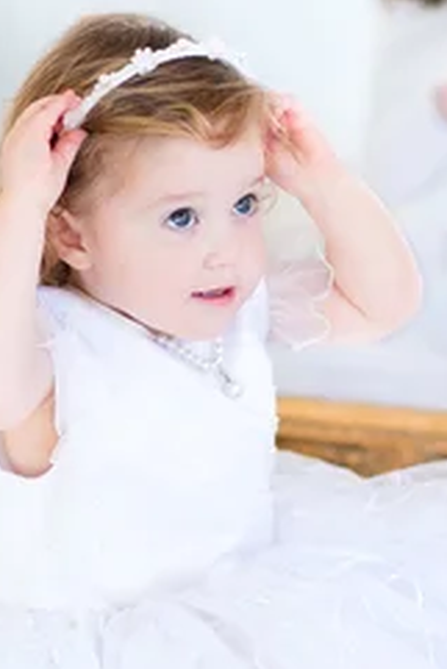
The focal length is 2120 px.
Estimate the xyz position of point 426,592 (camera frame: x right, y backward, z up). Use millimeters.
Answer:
(143, -1499, -183)

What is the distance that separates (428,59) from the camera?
6.69ft

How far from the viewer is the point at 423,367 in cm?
210

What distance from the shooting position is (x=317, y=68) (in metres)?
2.08

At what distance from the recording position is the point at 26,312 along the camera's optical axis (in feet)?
4.54

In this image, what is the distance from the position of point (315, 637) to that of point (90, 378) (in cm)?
24

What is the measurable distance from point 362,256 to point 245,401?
5.8 inches

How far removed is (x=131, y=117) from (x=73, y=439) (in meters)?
0.23

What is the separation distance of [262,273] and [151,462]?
16cm

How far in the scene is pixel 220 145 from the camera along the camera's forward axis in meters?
1.44

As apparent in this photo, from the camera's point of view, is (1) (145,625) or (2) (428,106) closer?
(1) (145,625)

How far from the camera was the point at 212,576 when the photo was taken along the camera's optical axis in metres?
1.50

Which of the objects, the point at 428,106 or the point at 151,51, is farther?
the point at 428,106

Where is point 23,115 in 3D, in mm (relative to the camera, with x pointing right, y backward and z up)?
(-133, -1421, 146)

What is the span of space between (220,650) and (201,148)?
1.10 feet

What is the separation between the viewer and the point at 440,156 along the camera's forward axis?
2048 mm

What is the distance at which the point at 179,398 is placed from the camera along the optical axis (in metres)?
1.51

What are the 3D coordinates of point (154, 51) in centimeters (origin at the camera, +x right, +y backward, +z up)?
(-5, -145, 19)

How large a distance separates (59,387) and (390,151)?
69cm

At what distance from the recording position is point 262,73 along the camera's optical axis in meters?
2.11
